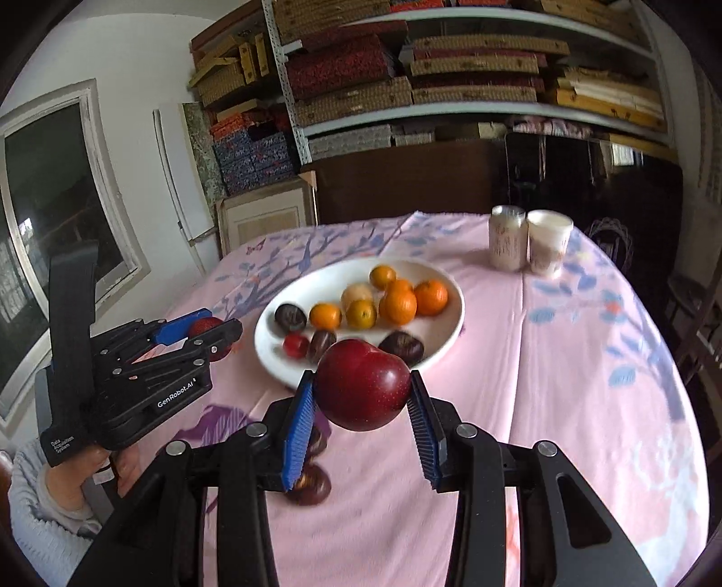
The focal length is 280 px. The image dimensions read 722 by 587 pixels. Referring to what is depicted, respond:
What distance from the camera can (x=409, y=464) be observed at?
0.654 ft

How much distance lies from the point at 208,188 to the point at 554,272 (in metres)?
1.698

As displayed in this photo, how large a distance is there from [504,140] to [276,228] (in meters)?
1.134

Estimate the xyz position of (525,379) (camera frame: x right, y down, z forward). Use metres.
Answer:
(0.159, 0.070, 0.233)

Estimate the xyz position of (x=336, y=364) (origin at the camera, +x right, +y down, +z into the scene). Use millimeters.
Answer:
(-10, 22, 107)

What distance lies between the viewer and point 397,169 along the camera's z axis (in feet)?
3.542

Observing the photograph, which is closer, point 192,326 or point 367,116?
point 192,326

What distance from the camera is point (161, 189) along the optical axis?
1.071 metres

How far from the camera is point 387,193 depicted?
1.147 metres

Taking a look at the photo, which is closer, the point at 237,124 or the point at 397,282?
the point at 397,282

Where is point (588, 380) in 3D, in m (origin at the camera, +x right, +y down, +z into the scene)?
(0.222, 0.071, 0.200)

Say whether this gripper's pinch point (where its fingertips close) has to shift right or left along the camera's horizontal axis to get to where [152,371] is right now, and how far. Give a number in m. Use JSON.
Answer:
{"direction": "left", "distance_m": 0.125}

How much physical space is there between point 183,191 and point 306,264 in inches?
48.22

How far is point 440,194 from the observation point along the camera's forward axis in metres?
1.074

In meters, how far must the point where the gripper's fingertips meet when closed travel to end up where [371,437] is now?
0.127

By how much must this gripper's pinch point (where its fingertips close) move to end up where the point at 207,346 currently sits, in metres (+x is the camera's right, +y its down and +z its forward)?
(-0.104, -0.011, 0.033)

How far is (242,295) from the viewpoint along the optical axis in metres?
0.491

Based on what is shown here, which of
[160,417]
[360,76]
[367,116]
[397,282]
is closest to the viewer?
[160,417]

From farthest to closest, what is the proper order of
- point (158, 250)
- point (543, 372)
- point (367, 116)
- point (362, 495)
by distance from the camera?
point (158, 250) → point (367, 116) → point (543, 372) → point (362, 495)

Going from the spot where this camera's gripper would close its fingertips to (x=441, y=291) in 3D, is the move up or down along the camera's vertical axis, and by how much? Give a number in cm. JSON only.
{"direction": "up", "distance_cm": 5.7}

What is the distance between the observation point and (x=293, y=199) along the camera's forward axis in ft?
4.046

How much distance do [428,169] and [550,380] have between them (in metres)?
1.047

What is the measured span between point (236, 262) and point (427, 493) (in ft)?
2.143

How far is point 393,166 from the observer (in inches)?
42.50

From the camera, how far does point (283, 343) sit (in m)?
0.343

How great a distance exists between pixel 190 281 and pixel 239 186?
24.60 inches
